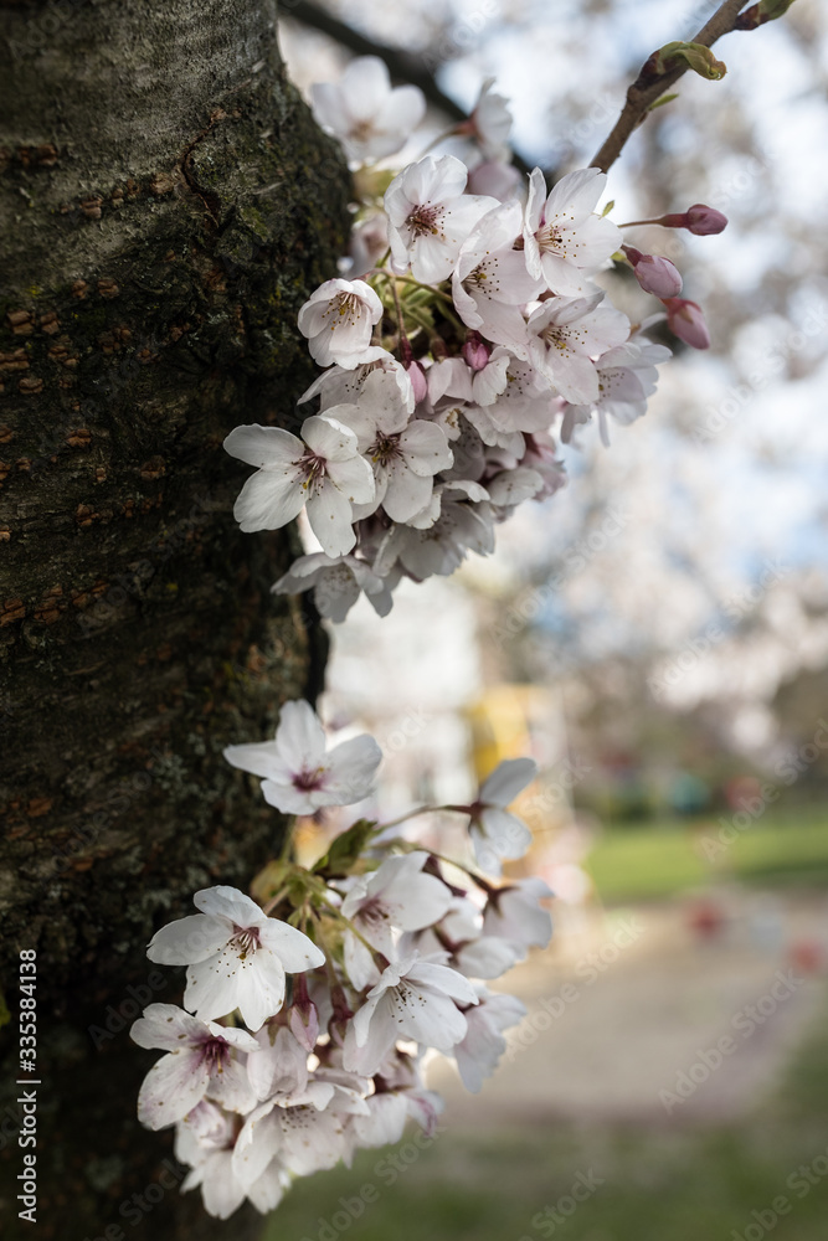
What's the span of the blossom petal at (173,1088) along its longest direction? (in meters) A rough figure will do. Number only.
0.02
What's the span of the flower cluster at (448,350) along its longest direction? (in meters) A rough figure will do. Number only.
0.11
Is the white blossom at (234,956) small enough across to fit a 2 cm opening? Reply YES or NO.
NO
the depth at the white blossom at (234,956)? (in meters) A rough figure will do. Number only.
0.26
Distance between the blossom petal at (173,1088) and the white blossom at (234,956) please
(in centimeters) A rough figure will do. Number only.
3
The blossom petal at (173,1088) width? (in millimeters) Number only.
12
